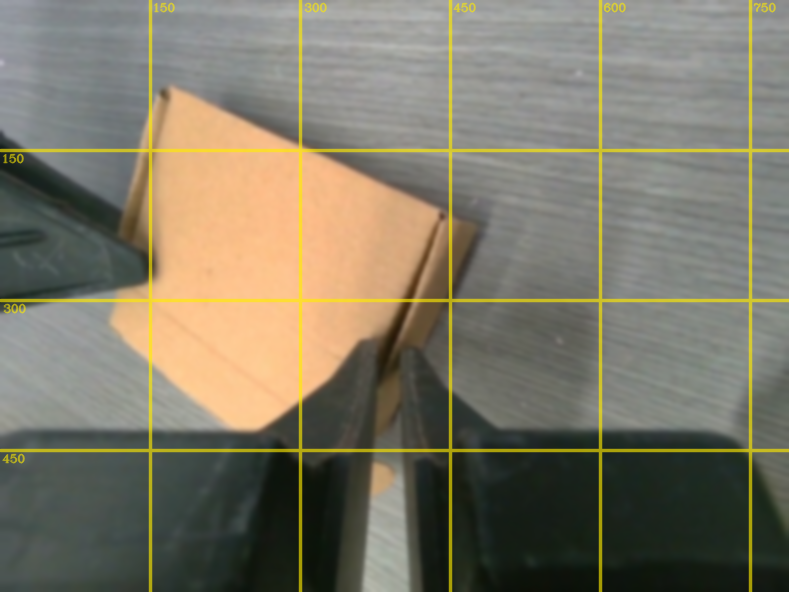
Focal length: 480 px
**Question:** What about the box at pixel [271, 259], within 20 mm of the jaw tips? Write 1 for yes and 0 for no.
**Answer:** 0

